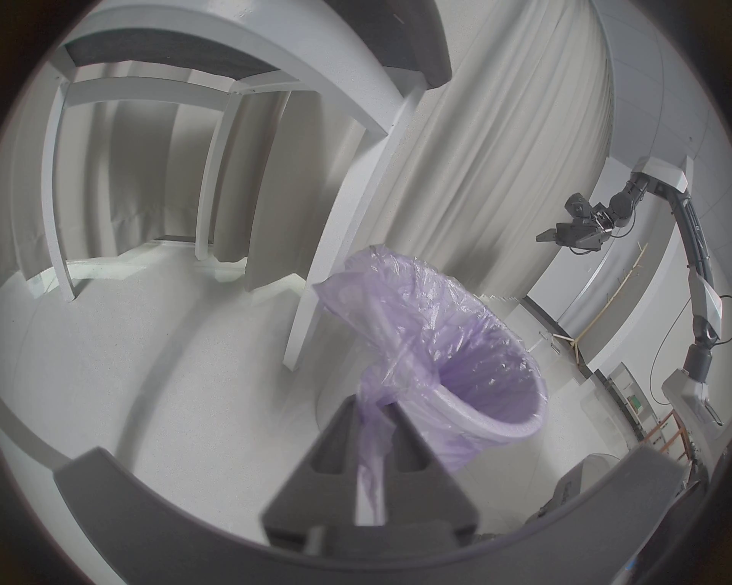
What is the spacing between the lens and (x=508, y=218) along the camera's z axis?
0.717m

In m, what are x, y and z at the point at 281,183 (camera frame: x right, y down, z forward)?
(-0.140, -0.185, 0.291)

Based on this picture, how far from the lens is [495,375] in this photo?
18.9cm

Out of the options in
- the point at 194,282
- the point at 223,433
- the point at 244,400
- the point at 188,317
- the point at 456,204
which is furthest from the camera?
the point at 456,204

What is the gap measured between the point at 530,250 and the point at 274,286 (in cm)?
151.9

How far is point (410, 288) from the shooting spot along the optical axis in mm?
227

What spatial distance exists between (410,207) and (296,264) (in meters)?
0.312

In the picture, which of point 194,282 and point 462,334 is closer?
point 462,334

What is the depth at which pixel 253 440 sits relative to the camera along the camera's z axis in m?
0.202

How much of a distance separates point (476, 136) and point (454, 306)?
43.1 centimetres

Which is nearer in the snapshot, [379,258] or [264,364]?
[379,258]

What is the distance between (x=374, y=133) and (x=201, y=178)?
17.84 inches

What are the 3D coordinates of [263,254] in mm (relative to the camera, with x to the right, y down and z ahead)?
(-199, -77, 359)

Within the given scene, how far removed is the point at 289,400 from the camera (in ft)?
0.896

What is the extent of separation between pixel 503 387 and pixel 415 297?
14.3 cm

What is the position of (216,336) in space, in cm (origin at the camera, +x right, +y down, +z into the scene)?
(-26.0, 7.6, 29.2)

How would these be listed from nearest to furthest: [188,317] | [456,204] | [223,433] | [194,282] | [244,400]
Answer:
1. [223,433]
2. [244,400]
3. [188,317]
4. [194,282]
5. [456,204]

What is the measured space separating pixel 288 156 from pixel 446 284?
0.309 m

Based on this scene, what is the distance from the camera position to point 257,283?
1.270ft

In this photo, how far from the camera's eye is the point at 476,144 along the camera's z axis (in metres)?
0.366

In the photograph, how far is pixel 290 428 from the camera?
0.785 feet

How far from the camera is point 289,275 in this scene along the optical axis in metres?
0.510

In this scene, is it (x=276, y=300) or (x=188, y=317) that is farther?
(x=276, y=300)
